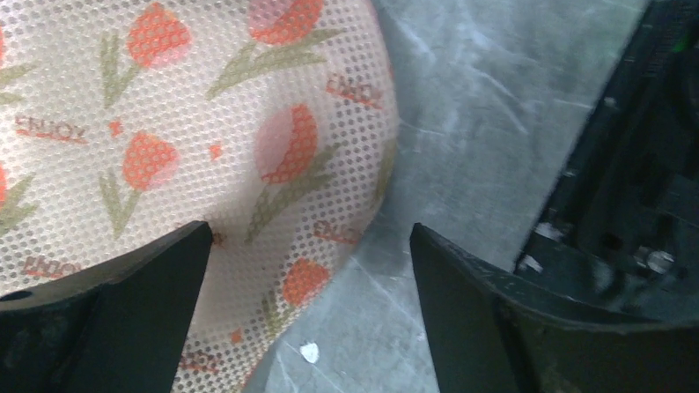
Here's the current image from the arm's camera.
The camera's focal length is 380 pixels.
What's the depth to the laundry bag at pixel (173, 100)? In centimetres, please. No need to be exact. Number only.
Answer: 14
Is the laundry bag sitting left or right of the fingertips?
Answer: left
